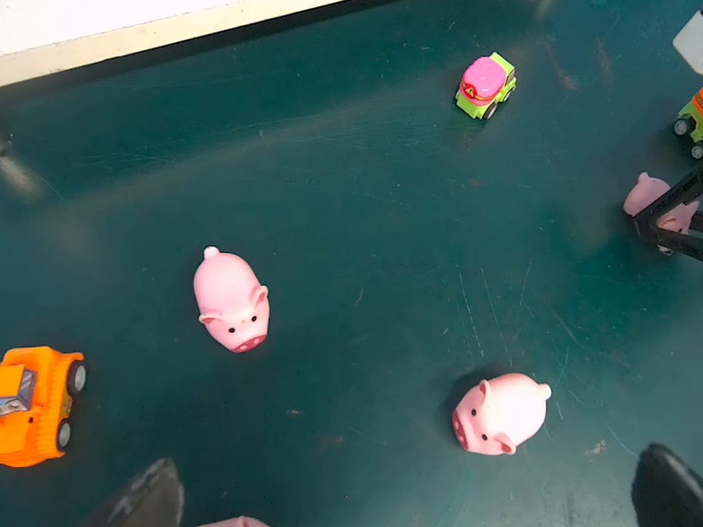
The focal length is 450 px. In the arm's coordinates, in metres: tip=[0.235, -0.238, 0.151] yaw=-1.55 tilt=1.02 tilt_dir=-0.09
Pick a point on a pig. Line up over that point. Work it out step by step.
Pig: at (501, 413)
Where the gripper would land: (344, 496)
Offset right in the picture ≈ 0.072 m
Offset up in the picture ≈ 0.031 m
Picture right, in the arm's axes = (cos(yaw), sin(yaw)) = (cos(-1.55), sin(-1.55)) = (0.021, -1.000)
Picture up, in the arm's axes = (-sin(yaw), cos(yaw)) = (1.000, 0.021)
Move = offset right × picture right + offset up × picture up = 0.072 × (0.021, -1.000) + 0.031 × (1.000, 0.021) = (0.033, -0.071) m
Goal = tip + move = (0.235, -0.238) + (0.033, -0.071) = (0.268, -0.309) m
Length of the move = √(0.033² + (-0.071)²) = 0.078 m
Already lined up (within 0.02 m)? 0.078 ≥ 0.02, so no
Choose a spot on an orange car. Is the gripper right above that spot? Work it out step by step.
Orange car: at (39, 377)
Where the gripper would land: (344, 496)
Offset right in the picture ≈ -0.133 m
Offset up in the picture ≈ 0.041 m
Picture right, in the arm's axes = (cos(yaw), sin(yaw)) = (cos(-1.55), sin(-1.55)) = (0.021, -1.000)
Picture up, in the arm's axes = (-sin(yaw), cos(yaw)) = (1.000, 0.021)
Move = offset right × picture right + offset up × picture up = -0.133 × (0.021, -1.000) + 0.041 × (1.000, 0.021) = (0.038, 0.134) m
Goal = tip + move = (0.235, -0.238) + (0.038, 0.134) = (0.273, -0.104) m
Length of the move = √(0.038² + 0.134²) = 0.139 m
Lined up (within 0.02 m)? 0.139 ≥ 0.02, so no
